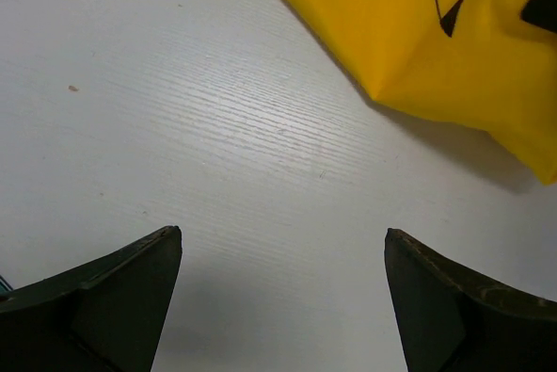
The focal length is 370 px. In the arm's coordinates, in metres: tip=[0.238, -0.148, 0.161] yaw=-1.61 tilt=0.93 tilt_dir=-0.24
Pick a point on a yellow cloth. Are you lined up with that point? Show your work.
Yellow cloth: at (509, 78)
Going straight down, the gripper lands at: (239, 218)
Gap right in the picture: about 0.183 m
Gap up in the picture: about 0.102 m
Picture right, in the arm's axes = (cos(yaw), sin(yaw)) = (cos(-1.61), sin(-1.61)) = (-0.039, -0.999)
Picture up, in the arm's axes = (-sin(yaw), cos(yaw)) = (0.999, -0.039)
Move = gap right * picture right + gap up * picture up = 0.183 * (-0.039, -0.999) + 0.102 * (0.999, -0.039) = (0.095, -0.187) m
Goal = tip + move = (0.238, -0.148) + (0.095, -0.187) = (0.333, -0.335) m
Length of the move = sqrt(0.095^2 + (-0.187)^2) = 0.210 m
Lined up (within 0.02 m)? 0.210 >= 0.02, so no
